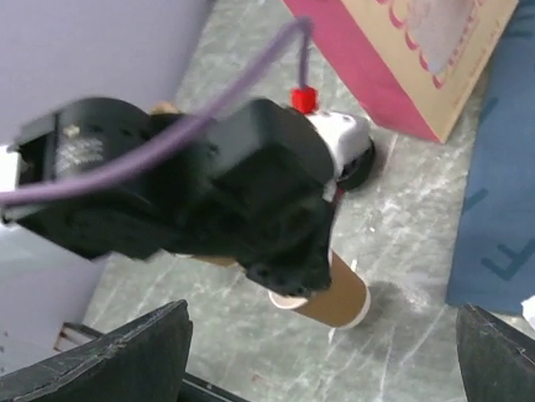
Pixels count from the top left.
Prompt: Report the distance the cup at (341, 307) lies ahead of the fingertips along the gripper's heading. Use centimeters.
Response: ~20.6 cm

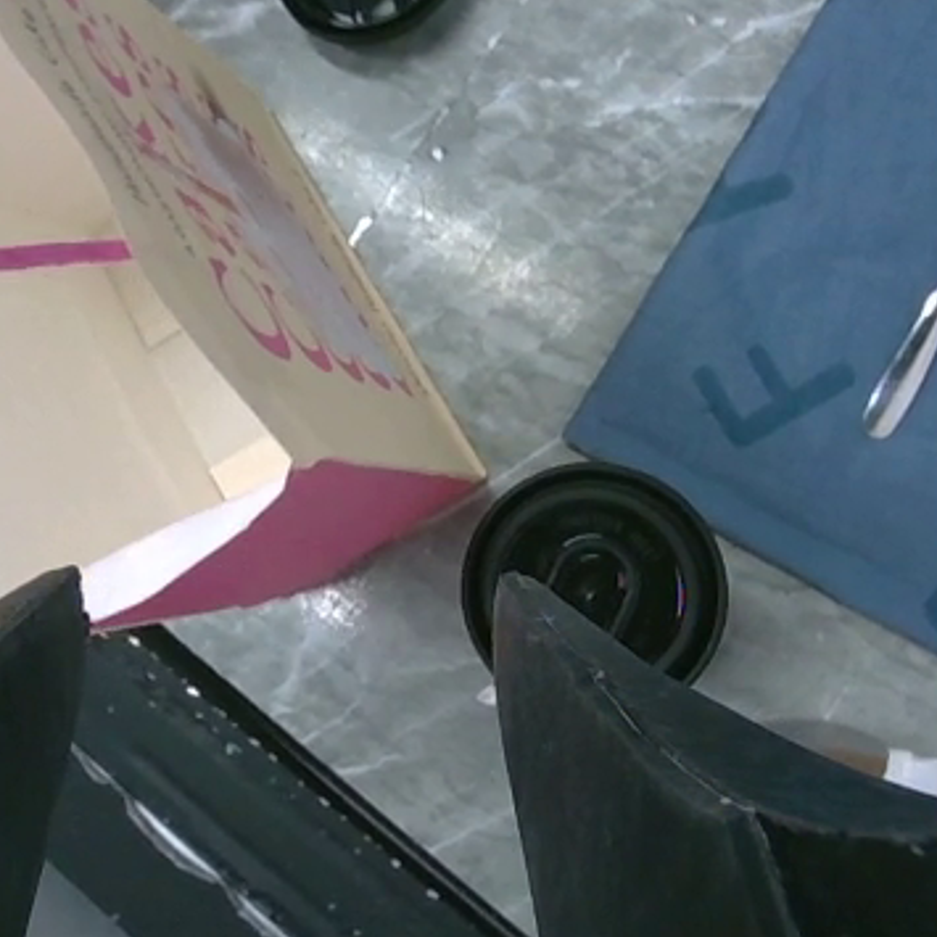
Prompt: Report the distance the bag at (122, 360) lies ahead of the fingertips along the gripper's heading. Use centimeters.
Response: ~26.5 cm

